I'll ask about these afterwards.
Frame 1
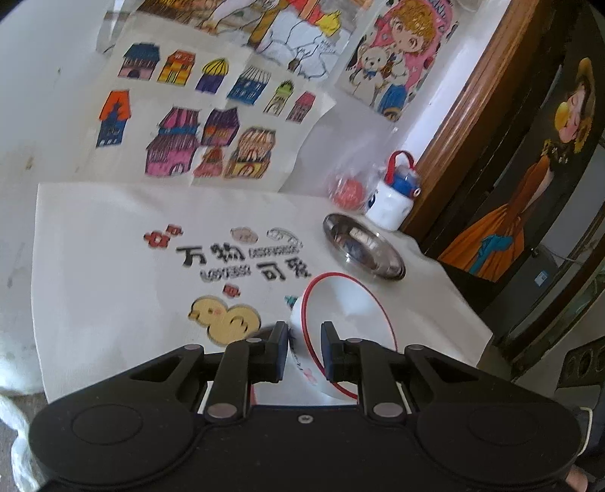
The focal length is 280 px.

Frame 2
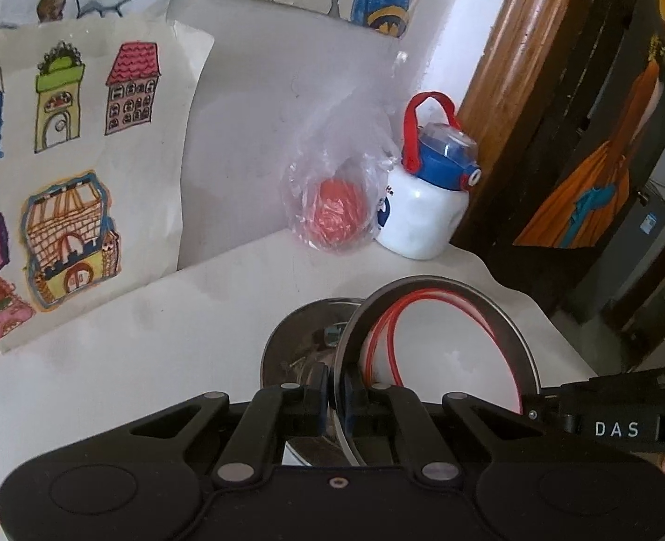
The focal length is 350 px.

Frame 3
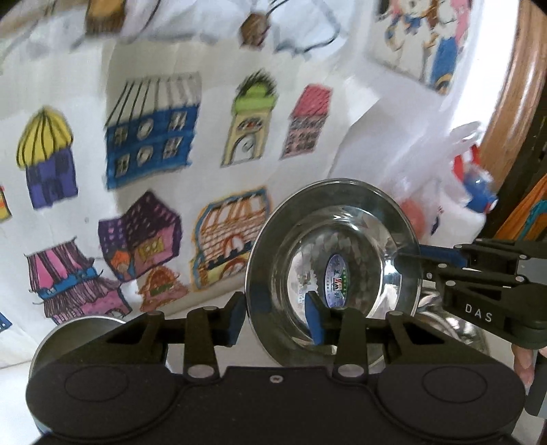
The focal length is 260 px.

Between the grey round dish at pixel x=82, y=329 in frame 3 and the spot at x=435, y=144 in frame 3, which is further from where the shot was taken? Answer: the spot at x=435, y=144 in frame 3
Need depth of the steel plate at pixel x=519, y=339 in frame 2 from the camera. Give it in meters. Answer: 0.179m
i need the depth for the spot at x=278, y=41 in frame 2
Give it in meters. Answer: 0.237m
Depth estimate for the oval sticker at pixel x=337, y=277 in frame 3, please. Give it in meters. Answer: 0.192m
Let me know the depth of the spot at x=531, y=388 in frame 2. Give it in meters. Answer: 0.165m
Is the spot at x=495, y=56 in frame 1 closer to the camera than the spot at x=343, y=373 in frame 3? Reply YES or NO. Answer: NO
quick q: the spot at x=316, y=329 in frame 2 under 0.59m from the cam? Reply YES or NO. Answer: YES
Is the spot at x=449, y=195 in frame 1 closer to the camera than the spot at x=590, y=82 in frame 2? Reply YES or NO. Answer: NO
